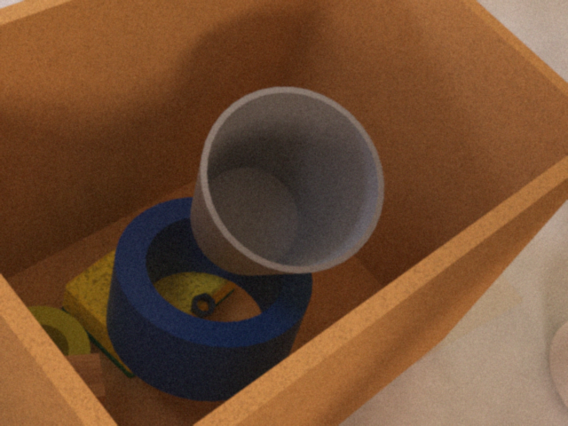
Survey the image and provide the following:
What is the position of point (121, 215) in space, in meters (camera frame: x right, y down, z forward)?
(-0.106, 0.001, 0.599)

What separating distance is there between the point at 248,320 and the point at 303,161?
0.293 ft

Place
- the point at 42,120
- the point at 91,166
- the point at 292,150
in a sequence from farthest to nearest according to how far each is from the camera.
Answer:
the point at 91,166, the point at 292,150, the point at 42,120

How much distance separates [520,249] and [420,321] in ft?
0.350

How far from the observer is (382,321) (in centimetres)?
36.2

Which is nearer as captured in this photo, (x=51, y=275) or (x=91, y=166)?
(x=91, y=166)

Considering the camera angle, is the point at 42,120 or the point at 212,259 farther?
the point at 212,259

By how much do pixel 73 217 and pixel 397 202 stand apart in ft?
0.662

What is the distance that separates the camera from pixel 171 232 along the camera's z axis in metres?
0.518

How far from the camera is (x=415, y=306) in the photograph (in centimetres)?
39.6

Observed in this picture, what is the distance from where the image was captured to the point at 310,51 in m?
0.581

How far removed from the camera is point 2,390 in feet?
1.134

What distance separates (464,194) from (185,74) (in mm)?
176

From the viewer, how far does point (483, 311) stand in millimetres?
647

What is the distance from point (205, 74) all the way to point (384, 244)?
0.170 metres

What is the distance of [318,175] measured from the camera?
19.21 inches

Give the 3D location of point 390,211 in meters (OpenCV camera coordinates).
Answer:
(0.069, -0.001, 0.592)

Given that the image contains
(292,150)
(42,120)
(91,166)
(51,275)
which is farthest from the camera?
(51,275)

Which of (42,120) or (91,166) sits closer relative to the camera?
(42,120)

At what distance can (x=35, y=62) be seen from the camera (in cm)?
41.5

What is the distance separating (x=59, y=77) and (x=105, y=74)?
0.101ft

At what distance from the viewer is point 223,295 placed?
1.896 feet

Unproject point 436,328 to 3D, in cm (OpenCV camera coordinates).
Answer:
(8.8, 6.7, 53.3)
